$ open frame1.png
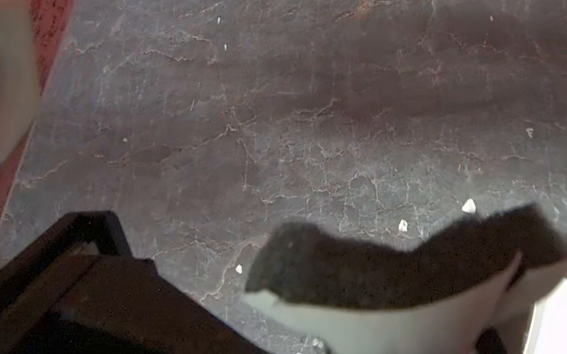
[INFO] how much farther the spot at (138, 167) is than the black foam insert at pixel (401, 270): 43.1 centimetres
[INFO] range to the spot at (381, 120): 34.8 centimetres
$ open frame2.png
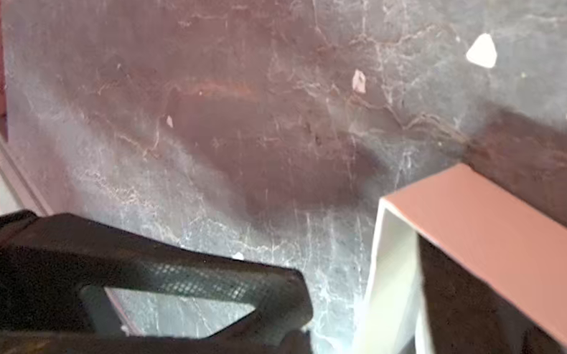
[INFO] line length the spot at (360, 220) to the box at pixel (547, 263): 7.9 centimetres
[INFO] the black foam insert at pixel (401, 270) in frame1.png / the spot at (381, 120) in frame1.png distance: 28.2 centimetres
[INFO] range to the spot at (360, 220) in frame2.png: 17.3 centimetres
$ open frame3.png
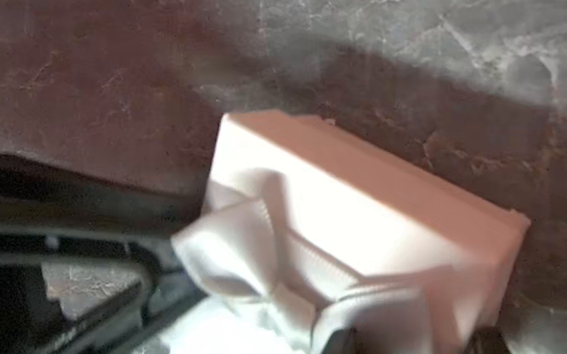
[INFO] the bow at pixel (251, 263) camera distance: 11.6 centimetres
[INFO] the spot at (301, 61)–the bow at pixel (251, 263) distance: 6.4 centimetres
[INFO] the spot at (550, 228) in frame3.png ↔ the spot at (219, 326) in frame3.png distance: 8.3 centimetres
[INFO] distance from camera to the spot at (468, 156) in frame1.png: 30.4 centimetres
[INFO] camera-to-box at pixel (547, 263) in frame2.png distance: 10.0 centimetres
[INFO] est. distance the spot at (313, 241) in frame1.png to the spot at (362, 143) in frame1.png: 27.7 centimetres
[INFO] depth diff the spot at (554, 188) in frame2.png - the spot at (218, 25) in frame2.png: -11.0 centimetres
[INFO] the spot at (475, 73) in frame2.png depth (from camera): 12.1 centimetres
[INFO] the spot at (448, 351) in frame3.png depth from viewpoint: 9.3 centimetres
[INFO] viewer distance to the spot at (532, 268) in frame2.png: 9.8 centimetres
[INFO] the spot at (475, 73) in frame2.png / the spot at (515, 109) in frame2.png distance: 1.5 centimetres
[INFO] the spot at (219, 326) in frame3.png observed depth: 13.2 centimetres
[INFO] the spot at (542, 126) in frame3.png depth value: 10.7 centimetres
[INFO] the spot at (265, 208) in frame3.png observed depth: 11.8 centimetres
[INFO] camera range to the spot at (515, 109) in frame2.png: 11.4 centimetres
